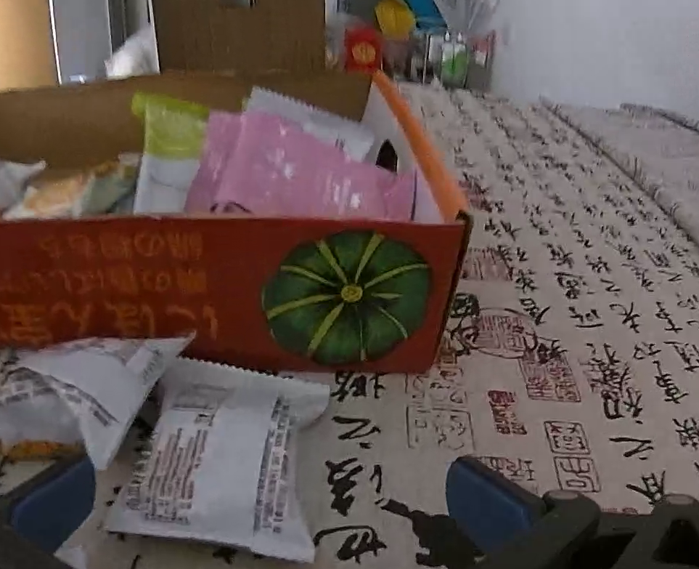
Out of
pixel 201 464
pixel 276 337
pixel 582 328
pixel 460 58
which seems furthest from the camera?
pixel 460 58

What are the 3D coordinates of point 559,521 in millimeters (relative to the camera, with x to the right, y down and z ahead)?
(35, 37, 77)

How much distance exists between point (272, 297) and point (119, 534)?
94mm

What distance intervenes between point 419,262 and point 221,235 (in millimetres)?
66

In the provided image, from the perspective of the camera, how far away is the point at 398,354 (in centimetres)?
20.6

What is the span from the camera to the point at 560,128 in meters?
0.573

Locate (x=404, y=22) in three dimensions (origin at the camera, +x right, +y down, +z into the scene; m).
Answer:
(0.300, -1.271, 2.406)

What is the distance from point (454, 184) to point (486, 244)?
0.126 metres

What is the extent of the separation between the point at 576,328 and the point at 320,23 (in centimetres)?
107.4

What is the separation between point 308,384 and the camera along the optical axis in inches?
7.95

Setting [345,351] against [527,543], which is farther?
[345,351]

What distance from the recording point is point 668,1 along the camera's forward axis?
0.798 m

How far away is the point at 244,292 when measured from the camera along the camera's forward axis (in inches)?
7.20

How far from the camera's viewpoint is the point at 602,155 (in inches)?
19.93

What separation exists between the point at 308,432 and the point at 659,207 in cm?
38.1

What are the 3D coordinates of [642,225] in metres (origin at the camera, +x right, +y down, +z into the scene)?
(0.227, -0.049, 0.372)

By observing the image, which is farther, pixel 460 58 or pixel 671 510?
pixel 460 58

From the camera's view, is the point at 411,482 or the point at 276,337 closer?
the point at 411,482

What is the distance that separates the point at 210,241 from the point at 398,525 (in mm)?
108

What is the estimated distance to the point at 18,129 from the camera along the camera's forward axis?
34.8 cm

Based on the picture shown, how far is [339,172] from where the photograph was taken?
212 mm

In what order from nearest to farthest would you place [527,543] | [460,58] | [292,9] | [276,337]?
[527,543] → [276,337] → [292,9] → [460,58]

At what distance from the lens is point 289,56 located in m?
1.139
